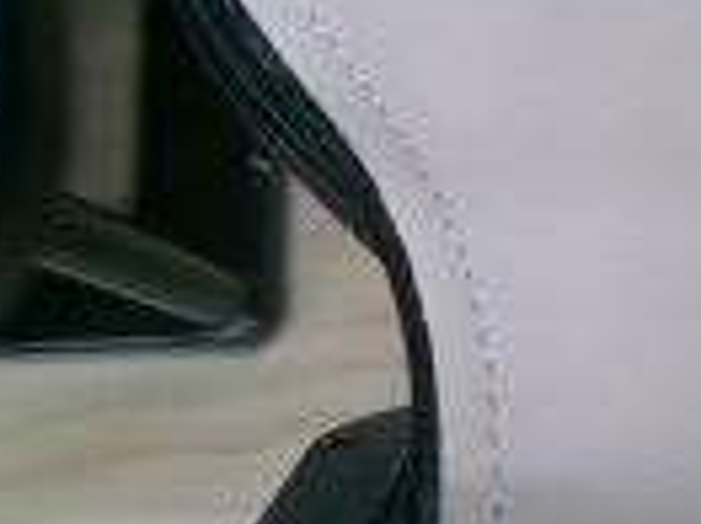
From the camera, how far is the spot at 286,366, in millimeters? approximately 313 mm
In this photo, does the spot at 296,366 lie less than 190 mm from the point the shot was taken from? no
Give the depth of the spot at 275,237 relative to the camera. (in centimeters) approximately 31.5 cm
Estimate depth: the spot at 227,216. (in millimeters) approximately 312 mm
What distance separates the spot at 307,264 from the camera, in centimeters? approximately 31.6 cm
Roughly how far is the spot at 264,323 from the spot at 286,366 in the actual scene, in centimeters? approximately 1.2 cm
